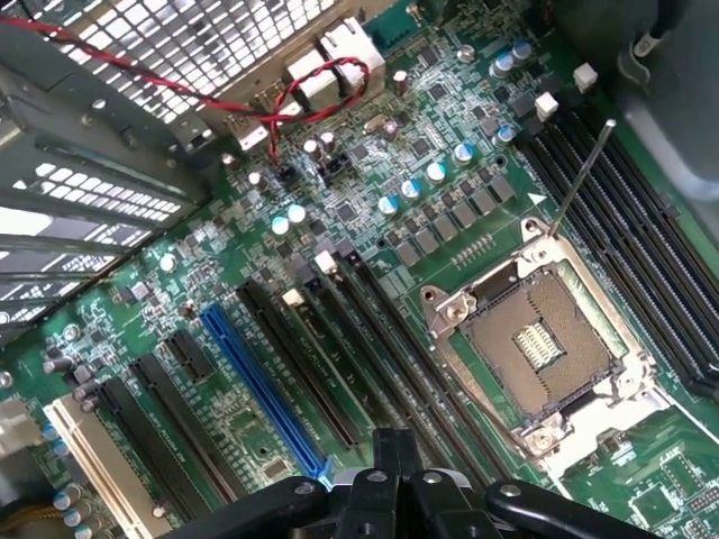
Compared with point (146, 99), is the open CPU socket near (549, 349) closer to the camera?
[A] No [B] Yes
A

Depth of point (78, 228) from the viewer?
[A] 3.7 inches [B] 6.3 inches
B

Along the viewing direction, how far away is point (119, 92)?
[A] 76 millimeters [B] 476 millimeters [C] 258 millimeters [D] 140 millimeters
D

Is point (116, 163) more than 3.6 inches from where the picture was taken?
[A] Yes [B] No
A

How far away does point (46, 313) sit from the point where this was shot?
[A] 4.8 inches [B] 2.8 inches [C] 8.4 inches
C

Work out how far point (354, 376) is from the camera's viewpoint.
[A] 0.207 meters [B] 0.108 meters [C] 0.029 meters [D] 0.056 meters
A

